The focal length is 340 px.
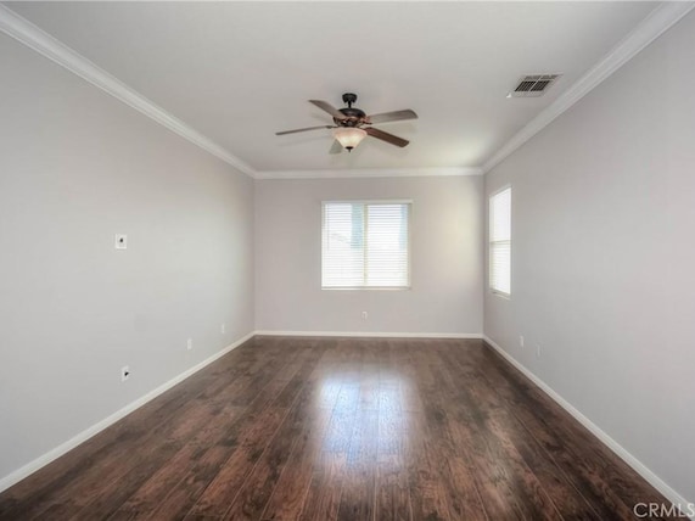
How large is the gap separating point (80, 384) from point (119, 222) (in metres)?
1.26

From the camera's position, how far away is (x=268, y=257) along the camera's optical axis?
5709 millimetres

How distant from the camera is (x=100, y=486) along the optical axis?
6.65 feet

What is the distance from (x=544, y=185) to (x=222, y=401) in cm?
376

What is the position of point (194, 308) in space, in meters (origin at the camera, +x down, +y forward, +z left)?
(0.56, 3.95, 1.77)

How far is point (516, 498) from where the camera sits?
71.9 inches

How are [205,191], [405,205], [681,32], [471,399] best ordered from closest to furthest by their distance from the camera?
[681,32]
[471,399]
[205,191]
[405,205]

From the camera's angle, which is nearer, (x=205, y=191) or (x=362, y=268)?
(x=205, y=191)

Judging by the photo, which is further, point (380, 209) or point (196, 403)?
point (380, 209)

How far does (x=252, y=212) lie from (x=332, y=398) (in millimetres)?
3536

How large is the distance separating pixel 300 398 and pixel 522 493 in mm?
1947

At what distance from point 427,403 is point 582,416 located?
1218mm

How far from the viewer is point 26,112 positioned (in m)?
2.13

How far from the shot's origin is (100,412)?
2.66 meters

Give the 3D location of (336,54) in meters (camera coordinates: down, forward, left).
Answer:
(-1.40, 2.28, 0.07)

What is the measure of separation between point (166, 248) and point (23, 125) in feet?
4.97

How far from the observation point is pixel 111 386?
2.76 meters

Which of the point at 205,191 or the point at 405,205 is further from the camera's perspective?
the point at 405,205

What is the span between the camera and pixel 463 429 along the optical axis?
256 cm

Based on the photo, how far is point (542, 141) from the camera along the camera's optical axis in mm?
3325

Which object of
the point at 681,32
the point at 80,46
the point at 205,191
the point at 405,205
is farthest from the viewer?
the point at 405,205

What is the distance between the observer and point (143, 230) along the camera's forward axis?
10.3 ft

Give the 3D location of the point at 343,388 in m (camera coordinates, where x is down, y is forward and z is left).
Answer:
(1.30, 3.39, 0.03)
